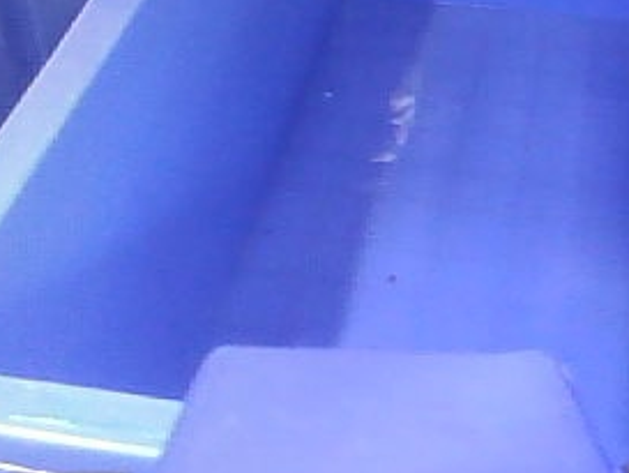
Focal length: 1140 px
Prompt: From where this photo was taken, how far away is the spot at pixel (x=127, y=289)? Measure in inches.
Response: 16.2 in.

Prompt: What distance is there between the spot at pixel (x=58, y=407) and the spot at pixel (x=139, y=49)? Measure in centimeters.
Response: 16.3 cm.

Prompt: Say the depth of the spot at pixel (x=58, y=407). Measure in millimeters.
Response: 278 mm.

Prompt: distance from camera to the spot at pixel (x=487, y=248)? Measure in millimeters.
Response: 534 mm.

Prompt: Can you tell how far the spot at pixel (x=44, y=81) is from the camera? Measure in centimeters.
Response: 36.7 cm.

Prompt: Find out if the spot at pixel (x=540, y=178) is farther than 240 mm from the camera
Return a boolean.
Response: True

